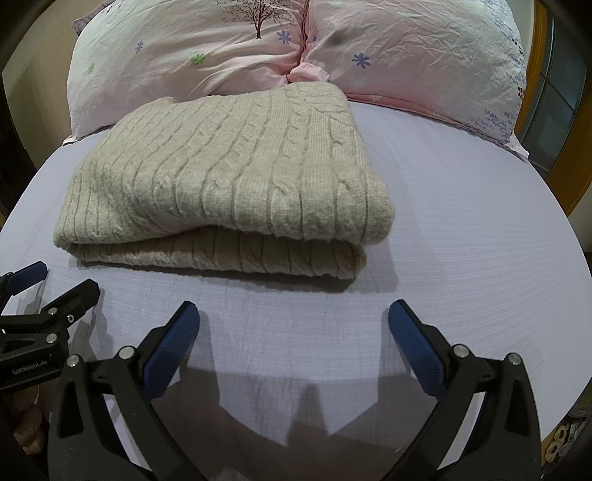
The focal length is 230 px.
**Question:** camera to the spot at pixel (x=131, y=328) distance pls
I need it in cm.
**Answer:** 12.0 cm

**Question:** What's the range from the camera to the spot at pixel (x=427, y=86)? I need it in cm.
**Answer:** 26.3 cm

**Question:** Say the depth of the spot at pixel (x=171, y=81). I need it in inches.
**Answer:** 10.9 in

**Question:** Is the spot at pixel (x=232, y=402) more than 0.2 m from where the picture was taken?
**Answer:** no

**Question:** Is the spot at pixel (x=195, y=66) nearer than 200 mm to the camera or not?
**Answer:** no

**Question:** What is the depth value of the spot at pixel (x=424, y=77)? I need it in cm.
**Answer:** 24.9 cm

